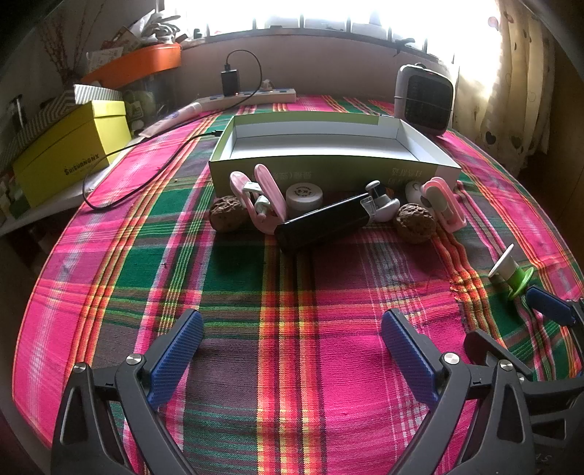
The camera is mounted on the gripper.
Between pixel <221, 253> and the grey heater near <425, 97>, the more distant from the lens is the grey heater near <425, 97>.
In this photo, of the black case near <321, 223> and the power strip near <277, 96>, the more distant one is the power strip.
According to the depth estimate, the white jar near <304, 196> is 0.157 m from the camera.
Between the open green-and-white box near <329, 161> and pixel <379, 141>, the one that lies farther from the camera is pixel <379, 141>.
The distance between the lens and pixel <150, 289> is 0.128 m.
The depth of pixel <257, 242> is 0.154 m.
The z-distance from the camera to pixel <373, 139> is 0.280 m.
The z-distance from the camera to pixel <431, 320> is 0.111 m.
